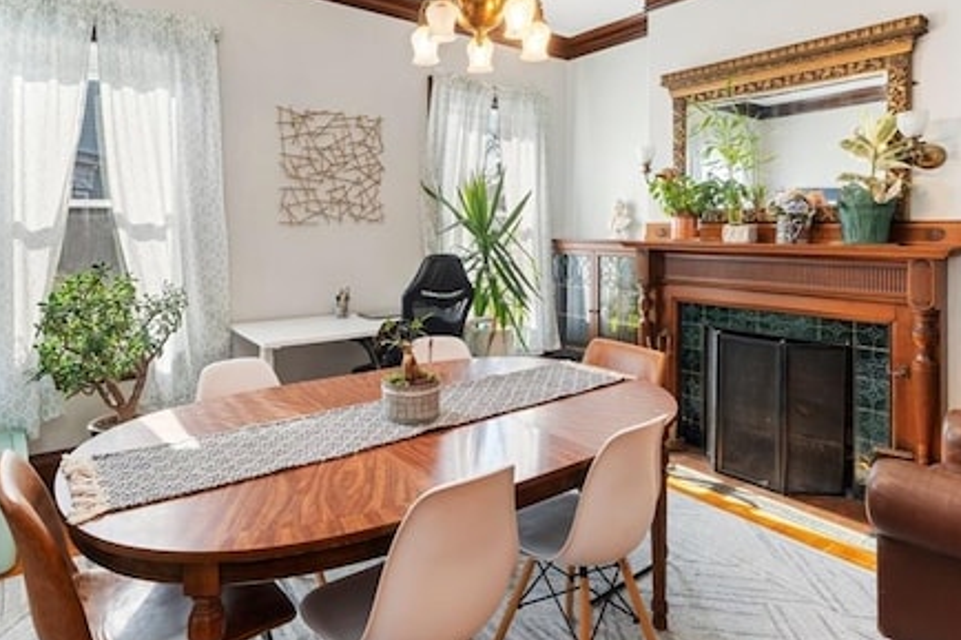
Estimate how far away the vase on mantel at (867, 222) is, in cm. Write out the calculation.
Edge pixels: (838, 215), (895, 215)
Actual size ≈ 26.8 cm
Size in the image = 895 - 838 = 57 px
Focal length ≈ 610 px
Depth = focal length · actual size / size in the image = 610 · 26.8 / 57 = 286.8 cm
